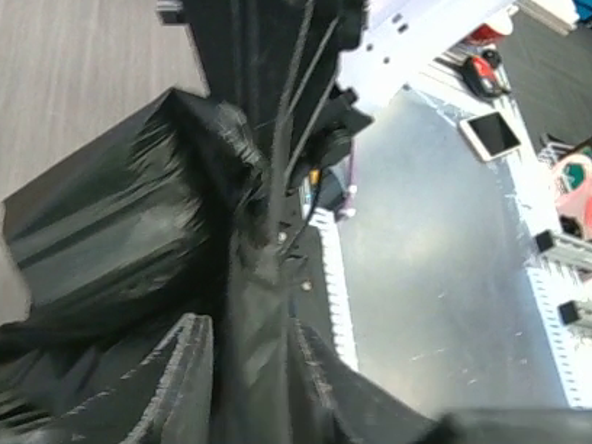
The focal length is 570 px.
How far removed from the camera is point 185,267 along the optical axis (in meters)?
0.176

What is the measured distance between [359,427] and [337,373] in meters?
0.025

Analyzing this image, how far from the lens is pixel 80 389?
0.201 metres

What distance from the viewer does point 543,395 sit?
0.690 metres

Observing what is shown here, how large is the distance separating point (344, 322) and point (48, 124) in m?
0.334

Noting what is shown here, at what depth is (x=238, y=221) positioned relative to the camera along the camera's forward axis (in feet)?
0.574

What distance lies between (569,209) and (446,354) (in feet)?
2.371

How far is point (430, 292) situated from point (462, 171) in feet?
0.815

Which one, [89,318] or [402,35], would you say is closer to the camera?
[89,318]

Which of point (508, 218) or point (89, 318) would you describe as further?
point (508, 218)

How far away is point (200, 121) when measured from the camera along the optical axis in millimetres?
165

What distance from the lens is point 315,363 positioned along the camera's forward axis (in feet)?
0.348

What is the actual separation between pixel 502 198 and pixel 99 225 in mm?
799

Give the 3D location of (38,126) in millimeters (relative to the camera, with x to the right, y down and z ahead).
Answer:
(-224, -82, 485)

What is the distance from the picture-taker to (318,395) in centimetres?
9.0

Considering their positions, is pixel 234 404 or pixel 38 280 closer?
pixel 38 280

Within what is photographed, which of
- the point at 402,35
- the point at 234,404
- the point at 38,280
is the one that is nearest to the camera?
the point at 38,280

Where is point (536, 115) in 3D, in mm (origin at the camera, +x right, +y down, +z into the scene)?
(1334, -590, 3297)

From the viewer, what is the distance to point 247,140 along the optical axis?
170 mm

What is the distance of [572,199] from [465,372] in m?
0.727

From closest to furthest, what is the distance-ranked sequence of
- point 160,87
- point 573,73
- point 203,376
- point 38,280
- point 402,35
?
1. point 203,376
2. point 38,280
3. point 402,35
4. point 160,87
5. point 573,73

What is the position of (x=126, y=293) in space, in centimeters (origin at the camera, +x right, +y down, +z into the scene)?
(-5.2, 2.2, 17.1)

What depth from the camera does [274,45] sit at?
16.6 centimetres
